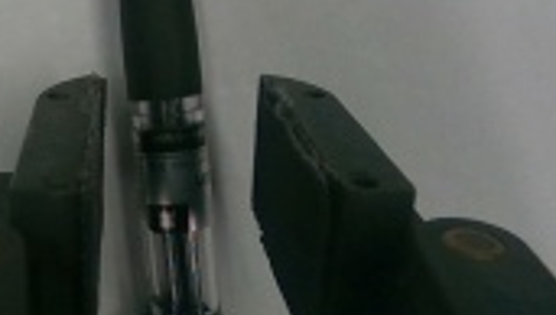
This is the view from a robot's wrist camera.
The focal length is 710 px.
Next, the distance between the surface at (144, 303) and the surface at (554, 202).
78 mm
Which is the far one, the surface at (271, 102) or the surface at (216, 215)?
the surface at (216, 215)
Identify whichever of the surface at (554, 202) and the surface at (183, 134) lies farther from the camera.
the surface at (554, 202)
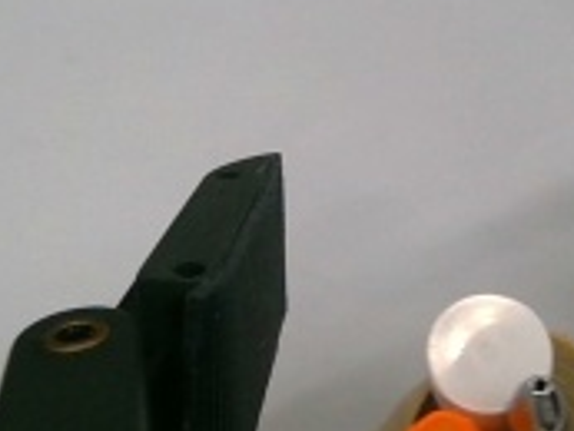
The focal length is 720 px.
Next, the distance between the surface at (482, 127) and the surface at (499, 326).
228 mm
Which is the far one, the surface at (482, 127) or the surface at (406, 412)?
the surface at (482, 127)
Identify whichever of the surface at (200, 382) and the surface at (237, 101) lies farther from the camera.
the surface at (237, 101)
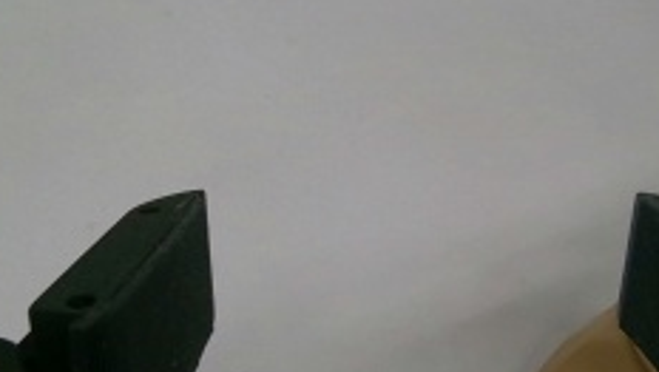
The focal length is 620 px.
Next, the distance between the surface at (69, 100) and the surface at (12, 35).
48 mm
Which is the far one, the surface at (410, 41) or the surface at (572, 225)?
the surface at (410, 41)
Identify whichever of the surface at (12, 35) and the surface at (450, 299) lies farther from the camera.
the surface at (12, 35)
